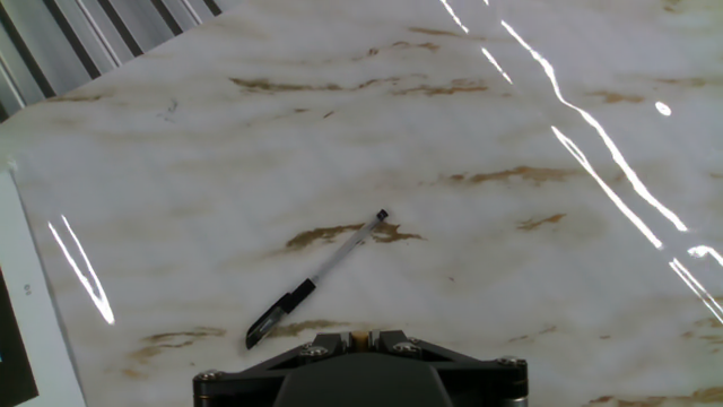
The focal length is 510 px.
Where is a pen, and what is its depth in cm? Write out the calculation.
Position in the image: (292, 299)
Opposite edges: (246, 341), (385, 211)
Size in the image = sqrt((385 - 246)^2 + (341 - 211)^2) = 190 px
Physical size ≈ 14.7 cm
Distance = focal length * physical size / size in the image = 510 * 14.7 / 190 = 39.5 cm
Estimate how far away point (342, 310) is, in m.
0.395
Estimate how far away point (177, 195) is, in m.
0.412
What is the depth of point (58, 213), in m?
0.398
